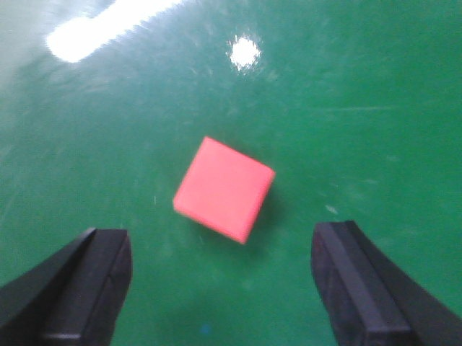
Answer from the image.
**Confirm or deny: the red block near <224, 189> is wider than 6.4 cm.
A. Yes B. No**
B

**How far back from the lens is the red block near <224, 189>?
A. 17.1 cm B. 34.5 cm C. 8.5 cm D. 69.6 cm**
A

